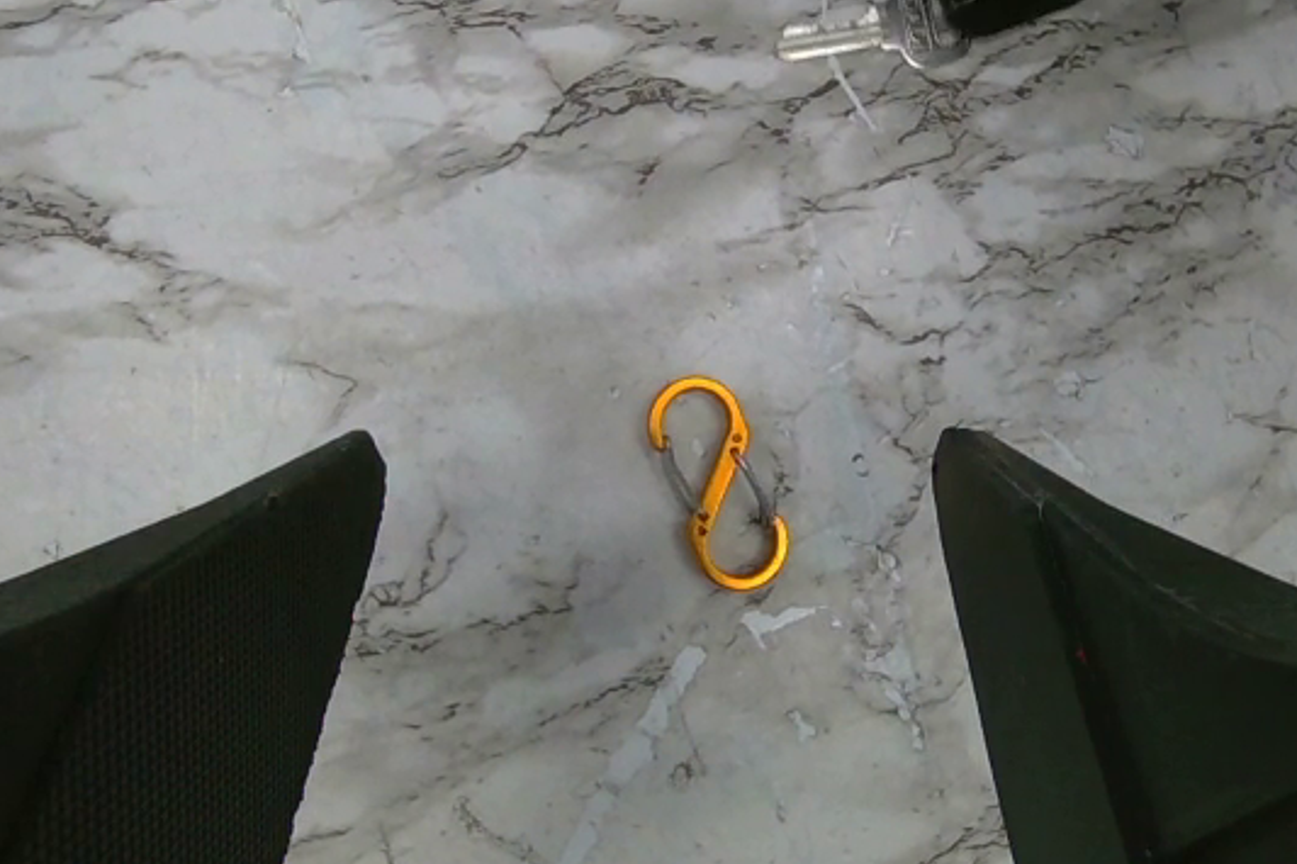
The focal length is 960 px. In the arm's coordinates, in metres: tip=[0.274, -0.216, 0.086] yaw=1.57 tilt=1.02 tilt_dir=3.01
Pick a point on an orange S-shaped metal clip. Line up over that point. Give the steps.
Orange S-shaped metal clip: at (731, 461)
Spot straight below the gripper: (608, 456)
Offset right in the image: about 0.028 m
Offset up in the image: about -0.002 m
Image right, in the arm's axes = (cos(yaw), sin(yaw)) = (cos(1.57), sin(1.57)) = (0.001, 1.000)
Image up, in the arm's axes = (-sin(yaw), cos(yaw)) = (-1.000, 0.001)
Move = offset right * image right + offset up * image up = 0.028 * (0.001, 1.000) + (-0.002) * (-1.000, 0.001) = (0.002, 0.028) m
Goal = tip + move = (0.274, -0.216) + (0.002, 0.028) = (0.276, -0.188) m
Distance to move = sqrt(0.002^2 + 0.028^2) = 0.028 m
Lined up already (within 0.02 m)? 0.028 >= 0.02, so no
